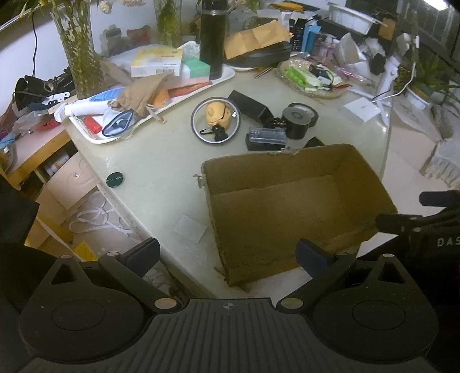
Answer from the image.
[request] If a scanner read the photo column by column starting from the right, which would it reach first: the black tape roll seen at <297, 120> or the black flask seen at <212, 40>?
[reply] The black tape roll
[request] If the image is rotated 180 degrees, which side of the dark cap seen at <114, 180> does the black tape roll seen at <297, 120> end up on: right or left?
[reply] Left
[request] If the left half of the photo were blacked out, could you still see the dark cap seen at <114, 180>?
[reply] No
